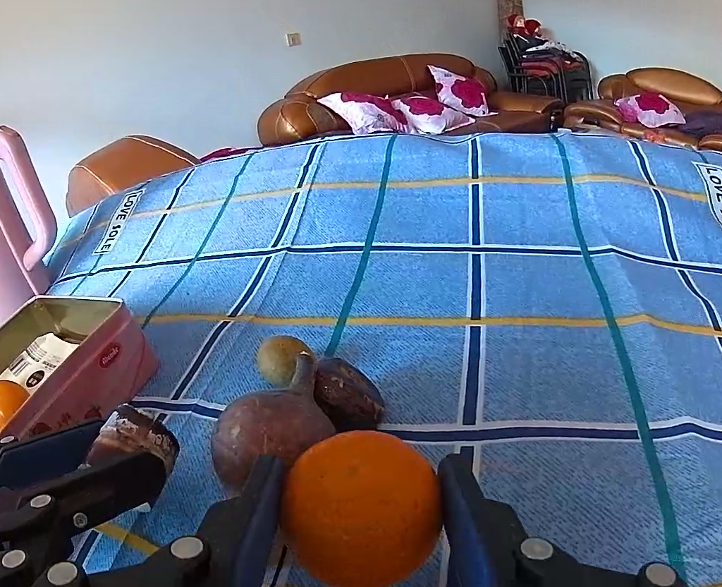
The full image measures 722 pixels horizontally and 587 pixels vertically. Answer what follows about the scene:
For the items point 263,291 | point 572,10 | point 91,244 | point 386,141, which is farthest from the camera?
point 572,10

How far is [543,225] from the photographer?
0.989 feet

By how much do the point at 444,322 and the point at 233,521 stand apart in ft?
0.580

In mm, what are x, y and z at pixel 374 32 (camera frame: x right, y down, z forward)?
(97, -1937, 2784)

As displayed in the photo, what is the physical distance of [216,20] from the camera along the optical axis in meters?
2.087

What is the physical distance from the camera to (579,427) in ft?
0.518

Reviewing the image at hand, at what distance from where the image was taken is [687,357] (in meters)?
0.179

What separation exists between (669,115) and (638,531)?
331.2 cm

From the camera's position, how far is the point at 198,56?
2108 mm

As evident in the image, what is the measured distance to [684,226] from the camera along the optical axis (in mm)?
268

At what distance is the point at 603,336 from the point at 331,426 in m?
0.151

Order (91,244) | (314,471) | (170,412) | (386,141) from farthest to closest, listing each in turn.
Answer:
(91,244) → (386,141) → (170,412) → (314,471)

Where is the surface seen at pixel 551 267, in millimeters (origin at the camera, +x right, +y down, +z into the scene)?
(124, -20, 265)

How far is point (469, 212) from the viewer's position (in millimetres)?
326

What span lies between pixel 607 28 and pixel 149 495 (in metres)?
4.347

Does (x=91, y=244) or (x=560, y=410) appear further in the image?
(x=91, y=244)

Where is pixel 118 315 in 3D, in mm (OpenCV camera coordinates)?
(-139, 9, 221)

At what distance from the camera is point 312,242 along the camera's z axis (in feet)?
1.087

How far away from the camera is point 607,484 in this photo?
132 millimetres

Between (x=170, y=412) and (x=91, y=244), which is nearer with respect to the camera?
(x=170, y=412)

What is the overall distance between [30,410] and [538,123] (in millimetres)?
3213

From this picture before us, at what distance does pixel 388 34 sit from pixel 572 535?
11.265 ft

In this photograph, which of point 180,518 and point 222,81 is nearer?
point 180,518
